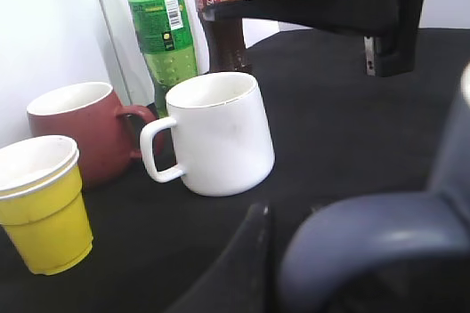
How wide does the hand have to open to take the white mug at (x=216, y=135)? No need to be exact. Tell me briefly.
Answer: Edge to edge, the white mug at (x=216, y=135) spans 11 cm.
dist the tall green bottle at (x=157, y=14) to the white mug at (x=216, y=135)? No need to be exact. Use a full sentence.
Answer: A straight line from the tall green bottle at (x=157, y=14) to the white mug at (x=216, y=135) would be 19 cm long.
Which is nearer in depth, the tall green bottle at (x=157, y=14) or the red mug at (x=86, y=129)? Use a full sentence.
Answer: Weighing the tall green bottle at (x=157, y=14) against the red mug at (x=86, y=129) for camera distance, the nearer is the red mug.
